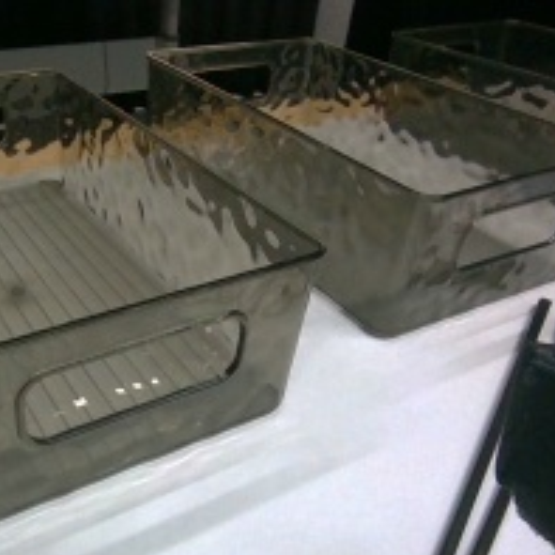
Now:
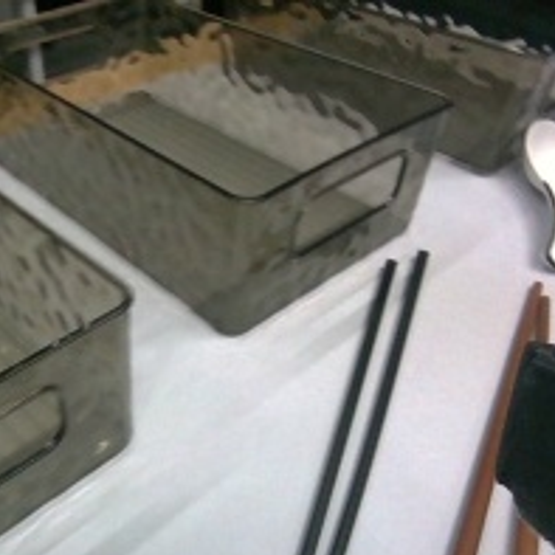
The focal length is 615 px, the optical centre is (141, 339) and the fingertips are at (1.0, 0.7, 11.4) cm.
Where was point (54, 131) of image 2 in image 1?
[230, 137]
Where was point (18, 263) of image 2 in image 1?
[194, 232]
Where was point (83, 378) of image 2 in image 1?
[267, 316]
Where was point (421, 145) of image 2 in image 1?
out of view
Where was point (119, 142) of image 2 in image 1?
[298, 141]
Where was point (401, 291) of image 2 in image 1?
out of view
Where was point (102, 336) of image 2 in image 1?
[293, 278]
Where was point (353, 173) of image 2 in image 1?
[528, 198]
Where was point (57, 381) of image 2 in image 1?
[245, 309]
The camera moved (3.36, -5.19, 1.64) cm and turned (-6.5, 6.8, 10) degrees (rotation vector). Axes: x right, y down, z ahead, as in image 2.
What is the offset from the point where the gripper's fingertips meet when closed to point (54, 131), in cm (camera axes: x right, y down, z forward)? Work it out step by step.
In image 1: (230, 137)
Lens distortion: small
Without the rotation = (230, 137) rotated by (6.5, -6.8, -10) degrees = (115, 52)
Disparity in y = 52 − 131 = -79 px
Pixels from centre = 52 − 339 = -287 px
Depth = (focal length × move down − pixels from centre × move ahead) ÷ disparity = (615 × (-5.19) − (-287) × 1.64) ÷ (-79) = (-3191.85 − (-470.68)) ÷ (-79) = -2721.17 ÷ (-79) = 34.4 cm
Right of the camera = (x − centre x) × depth ÷ focal length = (54 − 141) × 34.4 ÷ 615 = -4.9 cm
Down from the camera = (y − centre y) × depth ÷ focal length = (131 − 339) × 34.4 ÷ 615 = -11.6 cm
From the fingertips = (right, down, depth) − fingertips = (-4.9, -11.6, 34.4) − (1.0, 0.7, 11.4) = (-5.9, -12.3, 23.0) cm
If I closed now, would that point be between the fingertips? no
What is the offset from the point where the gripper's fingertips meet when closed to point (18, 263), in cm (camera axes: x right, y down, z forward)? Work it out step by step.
In image 1: (194, 232)
Lens distortion: small
Without the rotation = (194, 232) rotated by (6.5, -6.8, -10) degrees = (96, 157)
Disparity in y = 157 − 263 = -106 px
Pixels from centre = 157 − 339 = -182 px
Depth = (focal length × move down − pixels from centre × move ahead) ÷ disparity = (615 × (-5.19) − (-182) × 1.64) ÷ (-106) = (-3191.85 − (-298.48)) ÷ (-106) = -2893.37 ÷ (-106) = 27.3 cm
Right of the camera = (x − centre x) × depth ÷ focal length = (18 − 141) × 27.3 ÷ 615 = -5.5 cm
Down from the camera = (y − centre y) × depth ÷ focal length = (263 − 339) × 27.3 ÷ 615 = -3.4 cm
From the fingertips = (right, down, depth) − fingertips = (-5.5, -3.4, 27.3) − (1.0, 0.7, 11.4) = (-6.5, -4.1, 15.9) cm
If I closed now, would that point be between the fingertips? no
